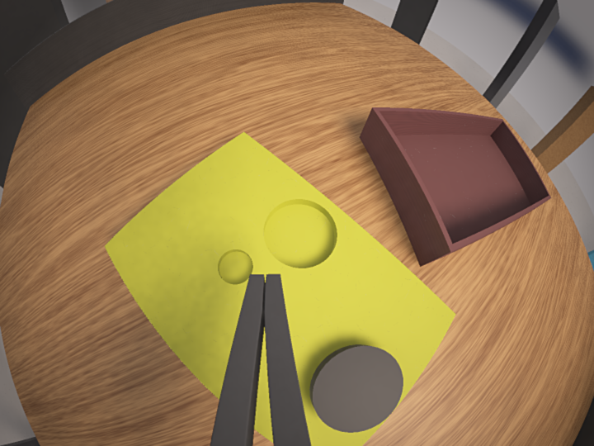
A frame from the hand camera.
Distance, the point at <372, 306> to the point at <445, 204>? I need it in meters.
Approx. 0.130 m
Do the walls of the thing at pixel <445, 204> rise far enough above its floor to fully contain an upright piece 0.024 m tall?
Yes
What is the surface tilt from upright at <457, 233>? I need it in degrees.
Approx. 90 deg
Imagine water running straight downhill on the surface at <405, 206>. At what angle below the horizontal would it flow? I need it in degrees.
Approx. 90 deg
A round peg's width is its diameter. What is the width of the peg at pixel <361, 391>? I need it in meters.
Approx. 0.055 m
